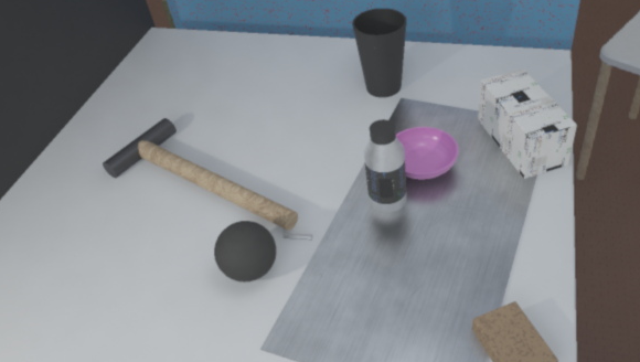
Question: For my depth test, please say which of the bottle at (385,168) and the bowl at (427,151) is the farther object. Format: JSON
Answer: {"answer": "bowl"}

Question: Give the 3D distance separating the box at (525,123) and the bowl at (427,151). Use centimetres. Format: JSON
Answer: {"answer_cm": 14}

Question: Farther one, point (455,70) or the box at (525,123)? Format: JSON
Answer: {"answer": "point (455,70)"}

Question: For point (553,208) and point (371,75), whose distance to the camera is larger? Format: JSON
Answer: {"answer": "point (371,75)"}

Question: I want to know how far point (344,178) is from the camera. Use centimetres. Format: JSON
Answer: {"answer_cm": 81}

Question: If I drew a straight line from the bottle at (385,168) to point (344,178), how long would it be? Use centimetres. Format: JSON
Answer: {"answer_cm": 12}

